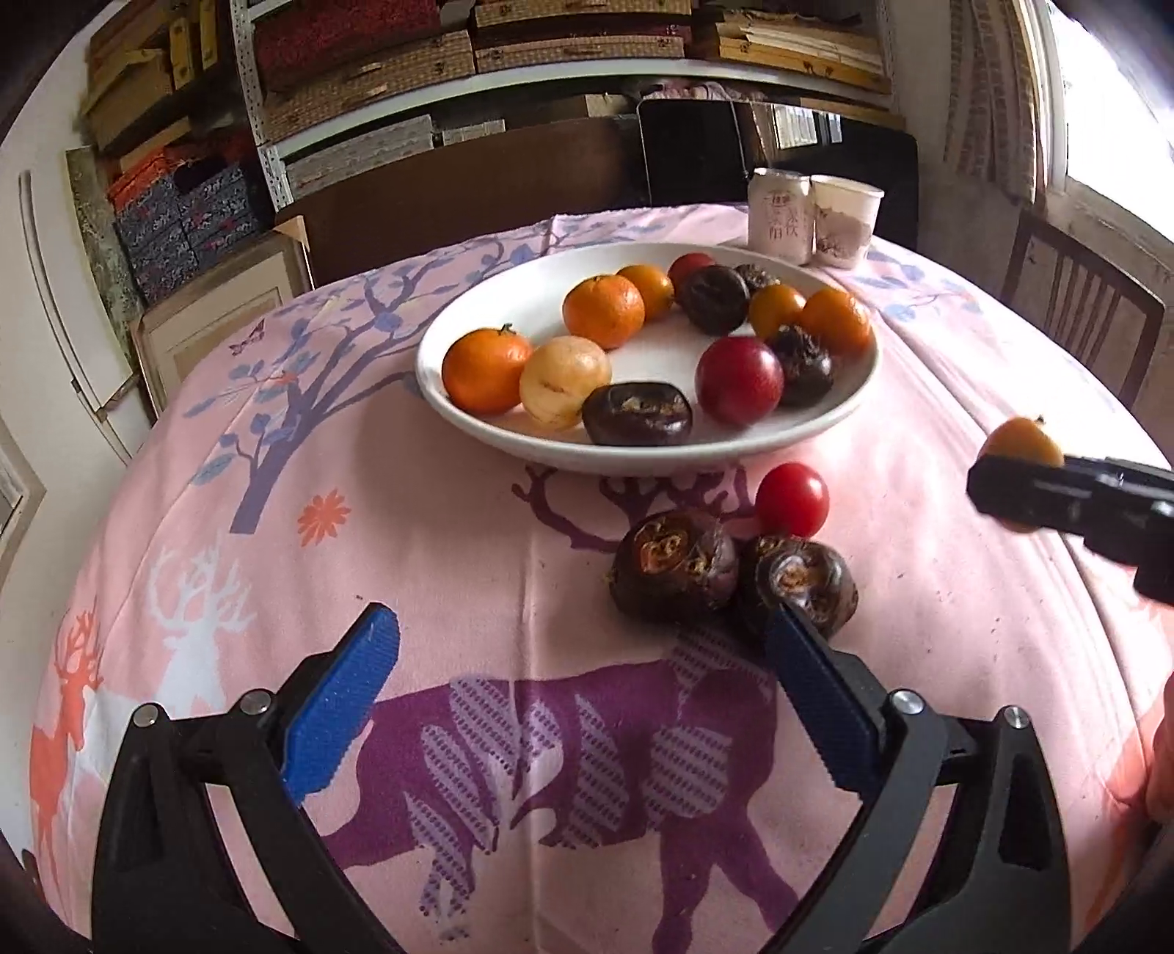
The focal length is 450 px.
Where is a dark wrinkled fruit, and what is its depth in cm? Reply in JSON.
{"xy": [674, 571], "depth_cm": 12.7}
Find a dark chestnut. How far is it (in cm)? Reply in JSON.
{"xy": [715, 296], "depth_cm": 23.7}
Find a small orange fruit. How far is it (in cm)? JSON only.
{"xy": [605, 306], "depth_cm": 23.1}
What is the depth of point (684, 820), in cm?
9.7
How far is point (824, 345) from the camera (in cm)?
19.3
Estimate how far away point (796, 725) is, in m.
0.110
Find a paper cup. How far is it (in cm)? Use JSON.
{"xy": [845, 207], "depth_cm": 29.7}
